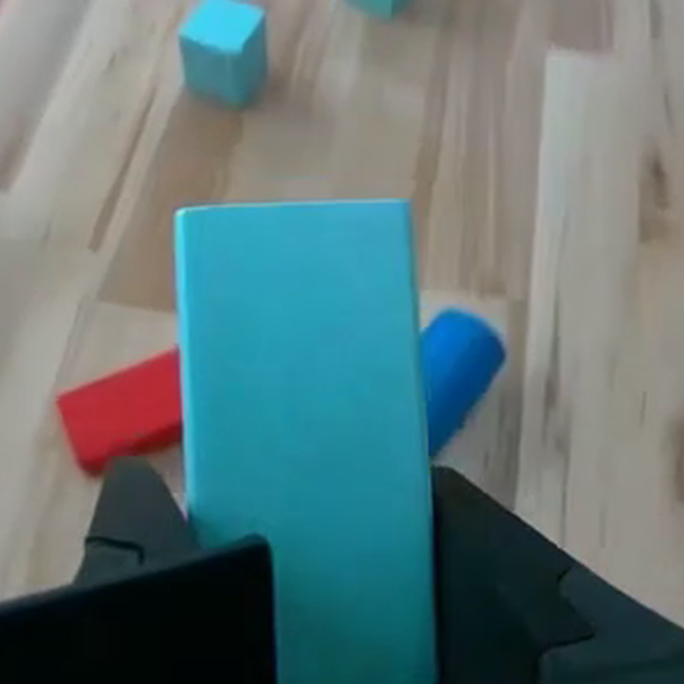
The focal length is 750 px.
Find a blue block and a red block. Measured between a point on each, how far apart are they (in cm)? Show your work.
Blue block: pixel (457, 371), depth ≈ 25.6 cm
Red block: pixel (116, 404), depth ≈ 26.2 cm
Gap in the image plane ≈ 11.9 cm
Depth gap = 26.2 - 25.6 = 0.6 cm
Distance = √(gap in the image plane² + depth gap²) = √(11.9² + 0.6²) = 11.9 cm
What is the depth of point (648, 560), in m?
0.25
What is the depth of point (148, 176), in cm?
32.0
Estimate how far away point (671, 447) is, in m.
0.27
